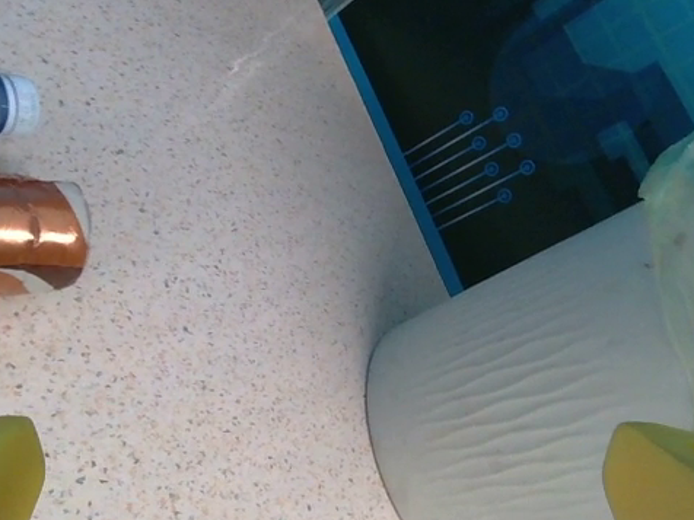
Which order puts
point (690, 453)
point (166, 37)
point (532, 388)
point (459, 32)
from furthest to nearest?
point (459, 32), point (166, 37), point (532, 388), point (690, 453)

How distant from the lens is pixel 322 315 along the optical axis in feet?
1.55

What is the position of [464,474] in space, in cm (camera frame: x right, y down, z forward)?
(8.1, 14.9, 40.4)

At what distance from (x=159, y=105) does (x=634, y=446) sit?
1.336 ft

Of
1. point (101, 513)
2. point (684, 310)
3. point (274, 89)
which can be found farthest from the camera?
point (274, 89)

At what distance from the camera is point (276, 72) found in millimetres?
577

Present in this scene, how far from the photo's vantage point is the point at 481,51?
698 mm

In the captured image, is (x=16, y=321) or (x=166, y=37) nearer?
(x=16, y=321)

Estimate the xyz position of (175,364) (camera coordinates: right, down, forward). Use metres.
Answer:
(-0.104, 0.064, 0.341)

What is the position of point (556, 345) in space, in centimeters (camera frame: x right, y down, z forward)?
(13.4, 5.5, 37.5)

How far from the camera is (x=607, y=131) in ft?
2.08

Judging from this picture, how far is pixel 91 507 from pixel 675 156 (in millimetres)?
407

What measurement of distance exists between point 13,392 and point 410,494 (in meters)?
0.29

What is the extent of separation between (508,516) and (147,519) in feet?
0.79

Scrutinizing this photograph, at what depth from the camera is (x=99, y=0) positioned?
41.5cm

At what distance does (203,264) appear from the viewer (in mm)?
391

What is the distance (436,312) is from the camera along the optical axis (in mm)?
483

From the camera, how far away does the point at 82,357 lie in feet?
0.97

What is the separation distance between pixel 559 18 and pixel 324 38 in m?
0.28

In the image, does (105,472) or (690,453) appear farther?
(105,472)

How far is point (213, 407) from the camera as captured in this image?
35.0cm

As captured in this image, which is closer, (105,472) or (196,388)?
(105,472)

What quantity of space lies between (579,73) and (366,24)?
0.29m
